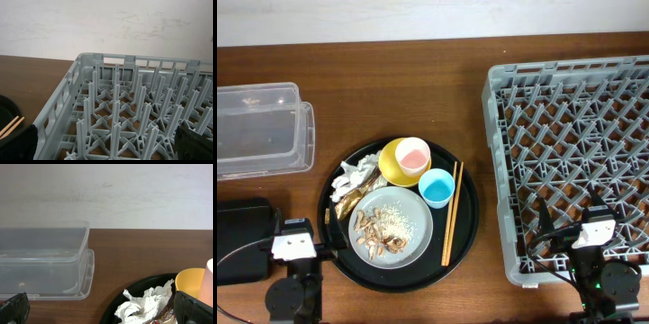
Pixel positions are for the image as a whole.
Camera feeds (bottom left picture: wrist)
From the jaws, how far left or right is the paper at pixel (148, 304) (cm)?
I'd say 7.3 centimeters to the right.
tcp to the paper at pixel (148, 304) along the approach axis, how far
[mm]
About 101 millimeters.
